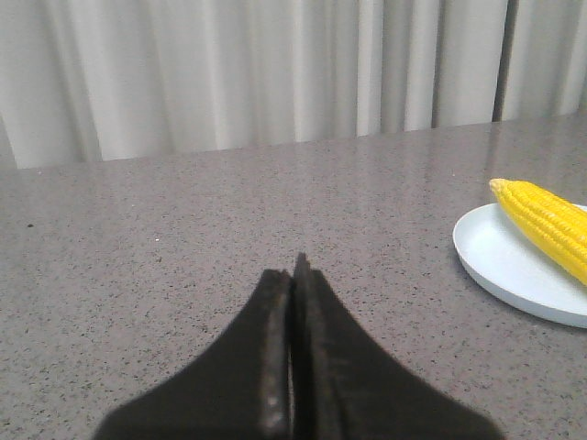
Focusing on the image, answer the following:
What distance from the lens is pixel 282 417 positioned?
6.2 cm

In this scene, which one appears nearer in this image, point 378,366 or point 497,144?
point 378,366

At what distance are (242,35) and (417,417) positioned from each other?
695 mm

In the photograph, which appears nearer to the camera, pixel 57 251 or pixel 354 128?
pixel 57 251

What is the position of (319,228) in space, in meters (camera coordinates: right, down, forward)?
(0.028, 0.032, 0.487)

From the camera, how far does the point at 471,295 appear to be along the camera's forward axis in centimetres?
37.2

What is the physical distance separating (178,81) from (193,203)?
0.810ft

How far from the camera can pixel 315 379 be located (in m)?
0.08

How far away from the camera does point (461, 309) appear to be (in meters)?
0.36

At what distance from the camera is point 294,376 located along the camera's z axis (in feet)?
0.34

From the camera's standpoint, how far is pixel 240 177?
0.63 meters

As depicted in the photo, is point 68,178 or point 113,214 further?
point 68,178

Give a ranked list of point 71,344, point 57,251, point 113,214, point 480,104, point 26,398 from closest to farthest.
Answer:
point 26,398 < point 71,344 < point 57,251 < point 113,214 < point 480,104

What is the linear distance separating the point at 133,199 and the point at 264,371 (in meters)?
0.55

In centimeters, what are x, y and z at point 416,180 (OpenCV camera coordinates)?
(16.0, -2.6, 58.8)

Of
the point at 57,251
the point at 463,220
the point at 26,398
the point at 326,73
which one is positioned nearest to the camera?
the point at 26,398

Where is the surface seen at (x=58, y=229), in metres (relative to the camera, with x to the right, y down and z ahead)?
(-0.271, 0.034, 0.520)

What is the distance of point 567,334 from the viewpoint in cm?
32.7

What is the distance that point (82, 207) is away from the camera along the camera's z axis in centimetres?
57.1

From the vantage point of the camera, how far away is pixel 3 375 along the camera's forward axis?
321mm

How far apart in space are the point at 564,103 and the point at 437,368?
0.70 meters

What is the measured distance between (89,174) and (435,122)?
1.919ft

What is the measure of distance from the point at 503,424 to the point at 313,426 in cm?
24.2
